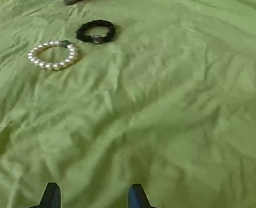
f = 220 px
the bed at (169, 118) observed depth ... 0.213 m.
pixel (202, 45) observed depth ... 0.294 m.
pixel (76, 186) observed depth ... 0.162 m.
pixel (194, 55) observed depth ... 0.279 m.
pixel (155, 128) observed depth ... 0.204 m.
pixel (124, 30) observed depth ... 0.328 m.
